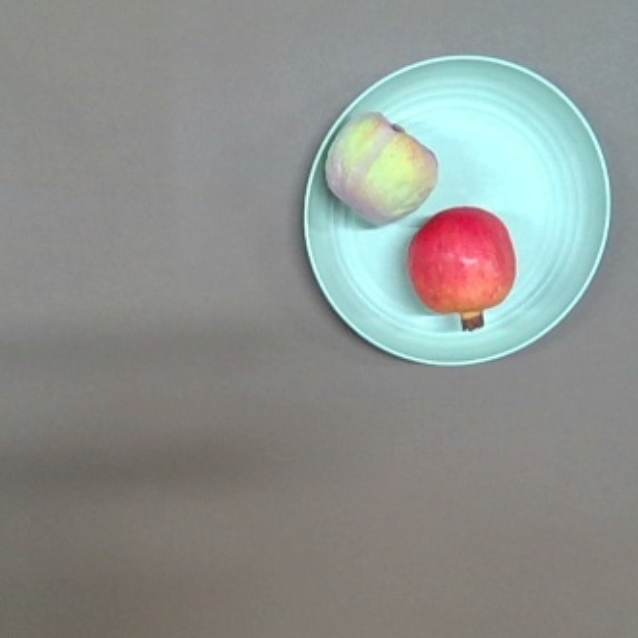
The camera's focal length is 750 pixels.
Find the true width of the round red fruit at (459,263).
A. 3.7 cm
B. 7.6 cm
B
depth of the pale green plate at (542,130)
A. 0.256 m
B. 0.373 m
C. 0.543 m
C
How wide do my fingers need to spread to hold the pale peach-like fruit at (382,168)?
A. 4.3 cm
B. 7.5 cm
B
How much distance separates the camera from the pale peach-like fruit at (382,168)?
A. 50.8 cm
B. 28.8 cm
A
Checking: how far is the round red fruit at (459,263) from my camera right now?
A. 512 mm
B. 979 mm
A
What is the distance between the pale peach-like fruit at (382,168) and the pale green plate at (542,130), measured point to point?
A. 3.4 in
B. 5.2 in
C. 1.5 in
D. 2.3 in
B
